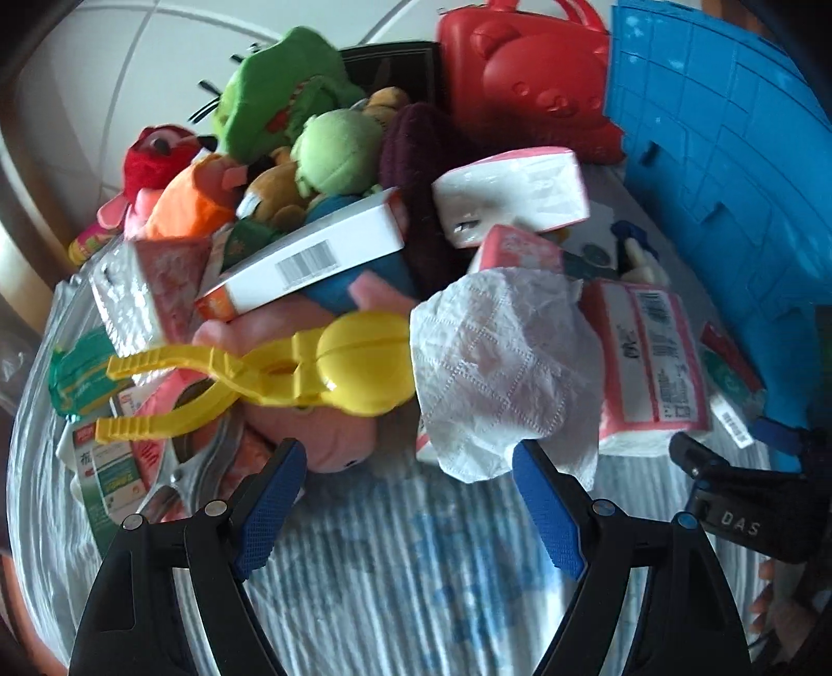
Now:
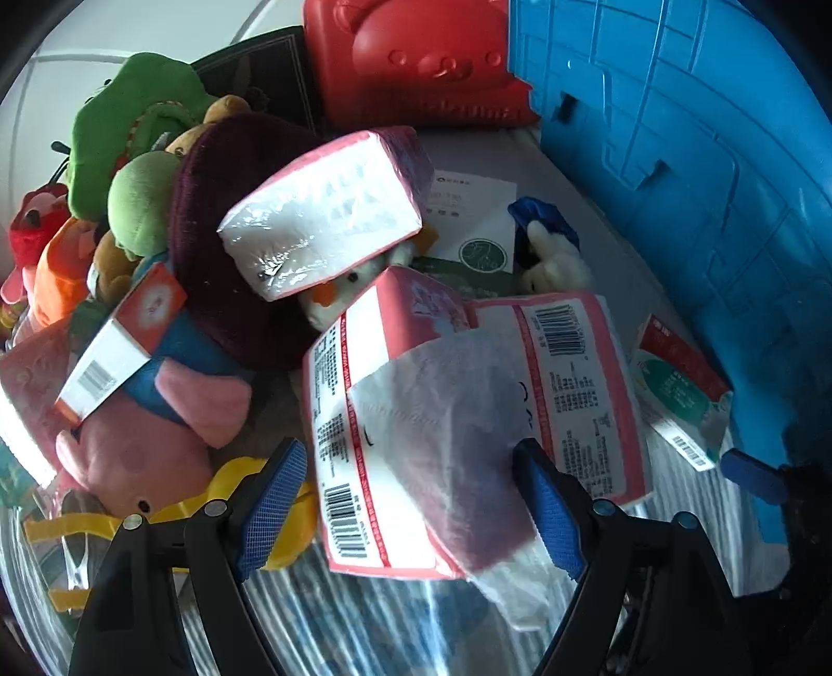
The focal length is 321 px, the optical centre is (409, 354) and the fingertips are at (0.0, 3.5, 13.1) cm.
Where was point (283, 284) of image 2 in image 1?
[477, 236]
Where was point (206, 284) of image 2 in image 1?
[423, 220]
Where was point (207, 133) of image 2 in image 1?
[410, 111]
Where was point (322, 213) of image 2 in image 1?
[523, 192]
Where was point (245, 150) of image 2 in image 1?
[435, 133]
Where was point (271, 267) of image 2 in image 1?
[471, 221]
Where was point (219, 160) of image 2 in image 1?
[423, 133]
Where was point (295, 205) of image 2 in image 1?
[505, 181]
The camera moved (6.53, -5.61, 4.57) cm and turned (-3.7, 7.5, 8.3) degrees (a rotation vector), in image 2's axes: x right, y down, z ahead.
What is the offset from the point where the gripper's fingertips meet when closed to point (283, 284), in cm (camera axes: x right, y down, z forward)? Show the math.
Same point in image 1: (477, 236)
Lens distortion: too large to triangulate
Depth by eye ≈ 13.9 cm
Right of the camera ≈ -5.8 cm
Down from the camera ≈ -3.3 cm
Offset = (right, down, depth) - fingertips = (-5.8, -3.3, 13.9) - (0.0, 3.5, 13.1) = (-5.8, -6.8, 0.8) cm
If I closed now, would that point be between the fingertips? no
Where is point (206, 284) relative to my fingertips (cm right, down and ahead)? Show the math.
Same point in image 1: (423, 220)
Lens distortion: too large to triangulate
Depth by eye ≈ 12.6 cm
Right of the camera ≈ -9.5 cm
Down from the camera ≈ -3.3 cm
Offset = (right, down, depth) - fingertips = (-9.5, -3.3, 12.6) - (0.0, 3.5, 13.1) = (-9.5, -6.8, -0.5) cm
If I closed now, would that point be between the fingertips? no
